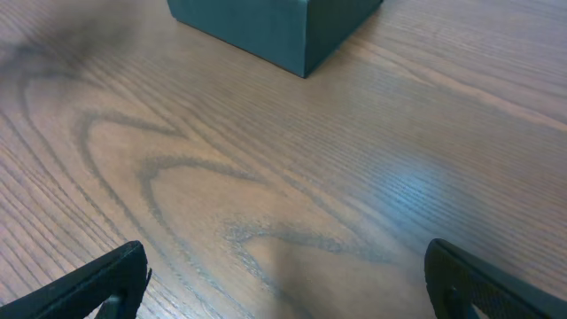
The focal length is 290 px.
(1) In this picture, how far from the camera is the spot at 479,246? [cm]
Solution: 19.4 cm.
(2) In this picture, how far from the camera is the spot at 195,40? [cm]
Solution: 33.5 cm.
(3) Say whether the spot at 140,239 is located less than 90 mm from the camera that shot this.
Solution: No.
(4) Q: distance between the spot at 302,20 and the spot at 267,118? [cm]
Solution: 8.7 cm.
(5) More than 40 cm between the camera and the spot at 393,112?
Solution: No.
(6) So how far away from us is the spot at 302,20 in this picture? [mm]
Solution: 235 mm.
